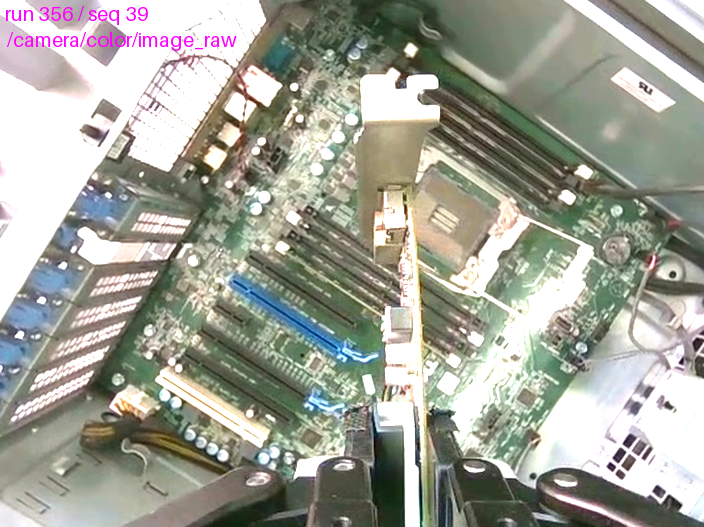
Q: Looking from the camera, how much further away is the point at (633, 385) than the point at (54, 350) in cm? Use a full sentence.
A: The point at (633, 385) sits deeper in the scene than the point at (54, 350), by 11.0 centimetres.
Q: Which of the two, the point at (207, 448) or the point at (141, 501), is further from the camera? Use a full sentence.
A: In terms of distance to the camera, between the point at (207, 448) and the point at (141, 501) the larger belongs to the point at (207, 448).
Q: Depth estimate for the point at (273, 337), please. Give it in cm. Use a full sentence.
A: Seen from the camera, the point at (273, 337) lies at a depth of 36.6 centimetres.
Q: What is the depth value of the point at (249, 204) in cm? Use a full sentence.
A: Measured from the camera, the point at (249, 204) is 36.2 centimetres away.
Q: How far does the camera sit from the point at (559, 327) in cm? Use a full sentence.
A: Seen from the camera, the point at (559, 327) lies at a depth of 35.9 centimetres.
